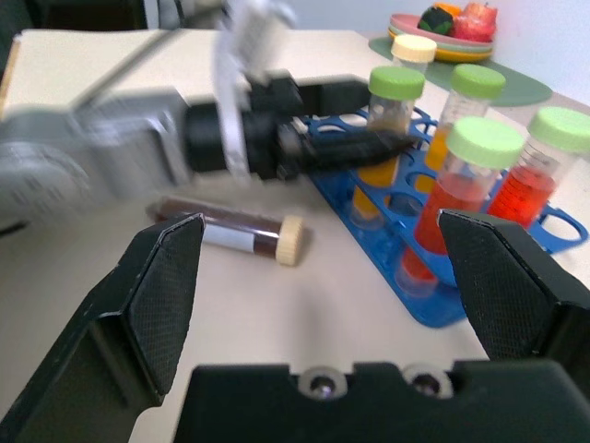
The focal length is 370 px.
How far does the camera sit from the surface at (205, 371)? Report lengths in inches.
2 in
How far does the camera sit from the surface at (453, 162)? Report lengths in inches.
7 in
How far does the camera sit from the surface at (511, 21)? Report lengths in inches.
25 in
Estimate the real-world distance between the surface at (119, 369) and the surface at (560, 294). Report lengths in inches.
3 in
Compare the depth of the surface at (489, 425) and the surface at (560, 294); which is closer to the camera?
The surface at (489, 425)
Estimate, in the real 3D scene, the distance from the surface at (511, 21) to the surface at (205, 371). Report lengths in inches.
31 in
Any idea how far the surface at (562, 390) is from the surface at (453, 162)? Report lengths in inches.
6 in
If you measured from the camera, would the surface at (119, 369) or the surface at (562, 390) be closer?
The surface at (562, 390)
